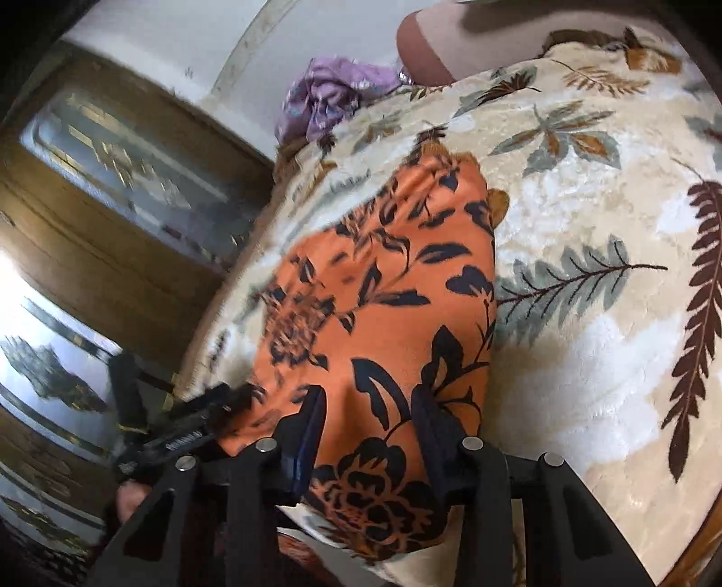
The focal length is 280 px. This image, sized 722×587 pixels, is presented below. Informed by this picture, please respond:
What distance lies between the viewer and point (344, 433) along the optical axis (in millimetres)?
130

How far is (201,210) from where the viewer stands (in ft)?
3.040

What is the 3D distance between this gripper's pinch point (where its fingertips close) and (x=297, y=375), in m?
0.082

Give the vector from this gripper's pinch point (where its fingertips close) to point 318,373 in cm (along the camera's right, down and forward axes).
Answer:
(-3.0, -0.3, 3.7)

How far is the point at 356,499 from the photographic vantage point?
0.109 metres

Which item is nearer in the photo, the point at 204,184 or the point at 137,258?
the point at 137,258

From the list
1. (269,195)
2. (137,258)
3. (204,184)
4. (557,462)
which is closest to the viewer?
(557,462)

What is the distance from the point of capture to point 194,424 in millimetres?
182

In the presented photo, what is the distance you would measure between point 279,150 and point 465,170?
72.7 centimetres

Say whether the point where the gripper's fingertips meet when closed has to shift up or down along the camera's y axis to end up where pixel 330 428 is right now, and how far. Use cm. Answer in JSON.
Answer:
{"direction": "down", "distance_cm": 2.1}

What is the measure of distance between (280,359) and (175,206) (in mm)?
1036

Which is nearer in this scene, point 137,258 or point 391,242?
point 391,242

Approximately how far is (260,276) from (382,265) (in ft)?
1.271

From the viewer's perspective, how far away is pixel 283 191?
70.0cm

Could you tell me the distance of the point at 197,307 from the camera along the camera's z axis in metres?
0.925

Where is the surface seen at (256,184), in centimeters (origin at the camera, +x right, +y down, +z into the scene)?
(-49.4, -60.5, 108.4)

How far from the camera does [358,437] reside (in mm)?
125

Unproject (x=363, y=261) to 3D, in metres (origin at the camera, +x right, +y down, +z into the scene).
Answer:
(-0.002, -0.044, 0.216)

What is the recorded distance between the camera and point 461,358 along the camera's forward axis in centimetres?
12.4

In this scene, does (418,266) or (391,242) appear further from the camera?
(391,242)

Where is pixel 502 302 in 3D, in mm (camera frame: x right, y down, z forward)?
(93, -10, 172)

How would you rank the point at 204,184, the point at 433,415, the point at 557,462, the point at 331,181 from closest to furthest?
1. the point at 557,462
2. the point at 433,415
3. the point at 331,181
4. the point at 204,184

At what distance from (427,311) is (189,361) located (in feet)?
2.140

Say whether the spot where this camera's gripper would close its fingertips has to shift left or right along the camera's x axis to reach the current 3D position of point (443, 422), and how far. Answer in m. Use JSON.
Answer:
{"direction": "right", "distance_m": 0.025}

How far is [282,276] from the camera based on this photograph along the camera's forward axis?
292mm

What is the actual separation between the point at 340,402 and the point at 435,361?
0.054m

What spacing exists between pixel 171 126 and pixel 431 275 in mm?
1329
